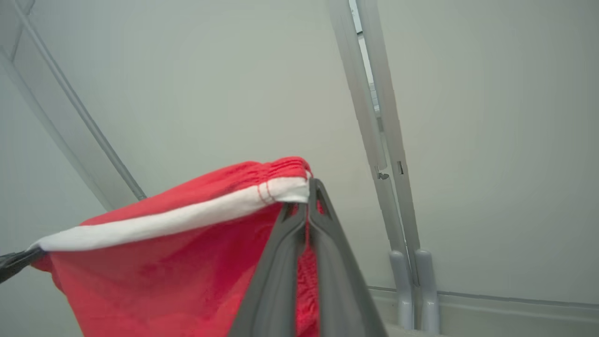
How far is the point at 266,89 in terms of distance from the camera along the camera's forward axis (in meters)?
0.41

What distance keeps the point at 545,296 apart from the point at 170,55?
0.84 meters

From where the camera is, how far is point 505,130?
294 mm

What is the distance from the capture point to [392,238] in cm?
44.5

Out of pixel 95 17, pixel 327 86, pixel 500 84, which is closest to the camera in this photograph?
pixel 500 84

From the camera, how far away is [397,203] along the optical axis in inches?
15.99

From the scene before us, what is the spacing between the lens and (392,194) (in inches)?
15.82

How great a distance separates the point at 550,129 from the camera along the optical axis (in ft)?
0.89

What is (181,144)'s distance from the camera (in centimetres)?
57.5

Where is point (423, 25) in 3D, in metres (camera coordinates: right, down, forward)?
(0.156, -0.179, 0.278)

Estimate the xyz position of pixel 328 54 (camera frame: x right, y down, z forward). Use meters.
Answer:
(0.044, -0.172, 0.339)

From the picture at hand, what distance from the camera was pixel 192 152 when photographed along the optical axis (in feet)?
1.88

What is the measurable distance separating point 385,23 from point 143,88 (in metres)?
0.55

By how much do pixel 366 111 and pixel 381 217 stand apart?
206 millimetres

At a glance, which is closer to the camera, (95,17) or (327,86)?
(327,86)

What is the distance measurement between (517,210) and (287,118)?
0.39 meters

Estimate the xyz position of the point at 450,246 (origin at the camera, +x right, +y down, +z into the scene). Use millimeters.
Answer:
(274, 141, 405)

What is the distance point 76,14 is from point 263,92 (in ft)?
1.83

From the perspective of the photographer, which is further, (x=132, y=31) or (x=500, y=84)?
(x=132, y=31)

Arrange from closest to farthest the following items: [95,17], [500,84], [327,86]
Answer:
[500,84] < [327,86] < [95,17]

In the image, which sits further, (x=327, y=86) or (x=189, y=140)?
(x=189, y=140)

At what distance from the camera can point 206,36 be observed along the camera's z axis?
41.0 cm

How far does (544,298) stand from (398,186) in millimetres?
331
